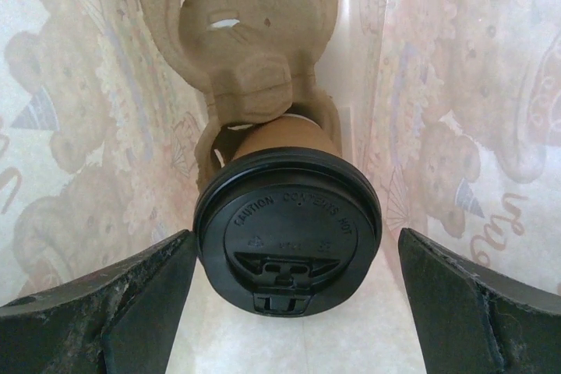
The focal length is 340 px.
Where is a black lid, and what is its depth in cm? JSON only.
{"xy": [287, 226], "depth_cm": 14.0}
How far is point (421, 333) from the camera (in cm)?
12.3
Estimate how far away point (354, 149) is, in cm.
27.3
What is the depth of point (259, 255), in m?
0.15
